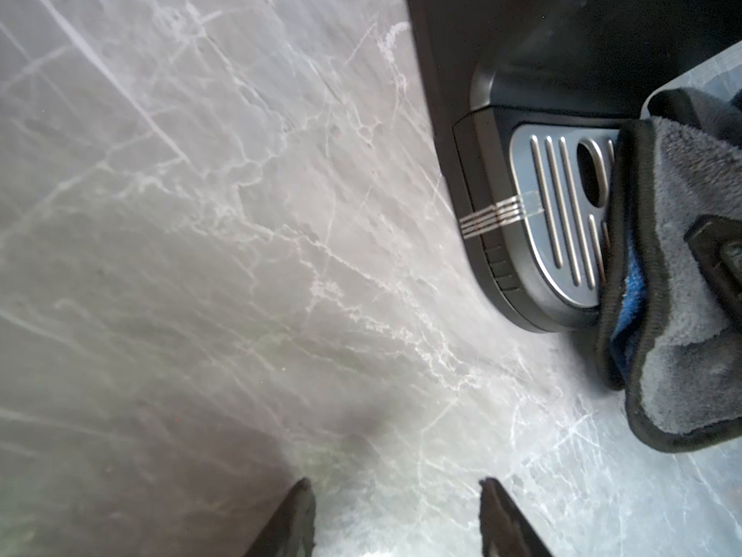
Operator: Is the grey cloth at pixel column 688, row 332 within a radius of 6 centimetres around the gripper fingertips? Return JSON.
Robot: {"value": false}
